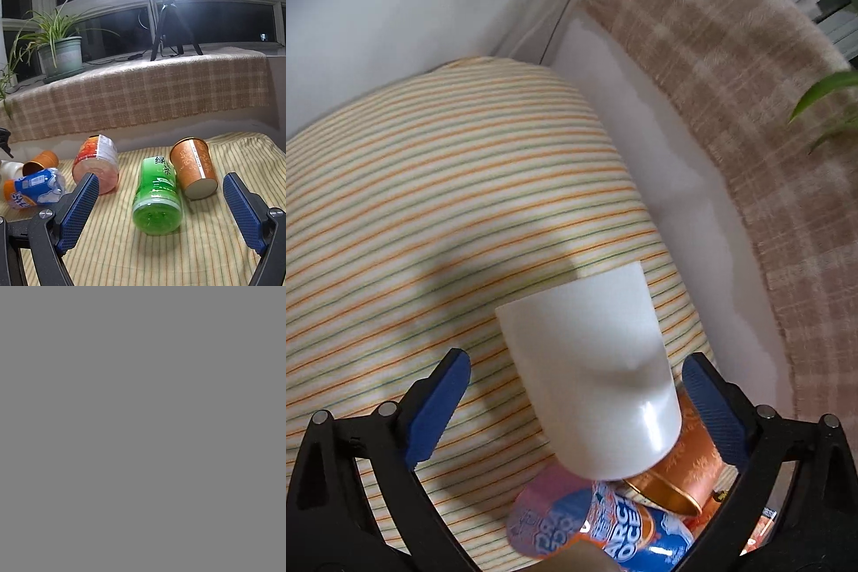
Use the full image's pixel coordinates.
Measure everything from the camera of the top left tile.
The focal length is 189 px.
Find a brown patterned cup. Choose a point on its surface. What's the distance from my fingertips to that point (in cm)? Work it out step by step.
Where the fingertips would meet: pixel (163, 176), depth ≈ 12.9 cm
Brown patterned cup: pixel (194, 166), depth ≈ 26.5 cm
Ahead = object depth − fingertip depth = 26.5 − 12.9 = 13.6 cm
Right of the fingertips ≈ 4.6 cm
Down from the fingertips ≈ 2.4 cm
Straight-line distance = √(ahead² + right² + down²) = √(13.6² + 4.6² + 2.4²) = 14.6 cm
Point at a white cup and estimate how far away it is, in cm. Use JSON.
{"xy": [12, 169], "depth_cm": 29.9}
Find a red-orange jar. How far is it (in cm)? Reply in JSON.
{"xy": [97, 163], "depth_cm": 28.5}
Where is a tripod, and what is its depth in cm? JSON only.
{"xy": [167, 16], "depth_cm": 42.7}
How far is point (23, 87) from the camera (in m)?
0.592
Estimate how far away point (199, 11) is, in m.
0.994
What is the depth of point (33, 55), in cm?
92.6
